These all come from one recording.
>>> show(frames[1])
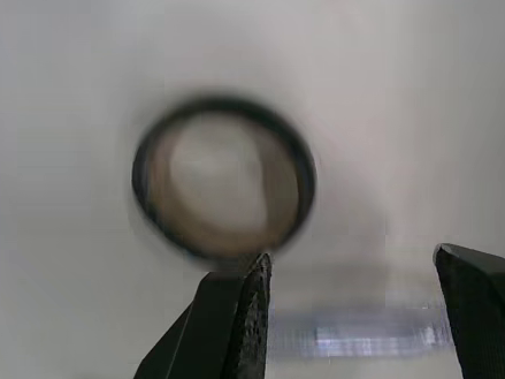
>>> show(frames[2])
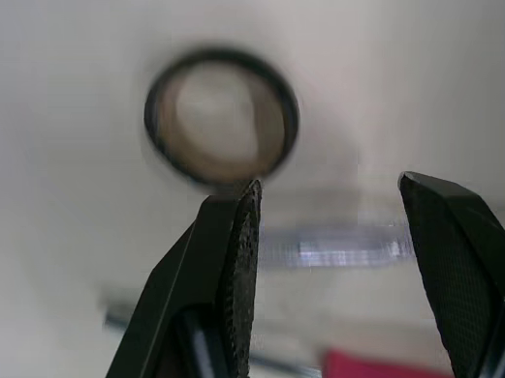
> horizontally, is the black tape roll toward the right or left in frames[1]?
left
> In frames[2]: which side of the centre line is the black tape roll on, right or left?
left
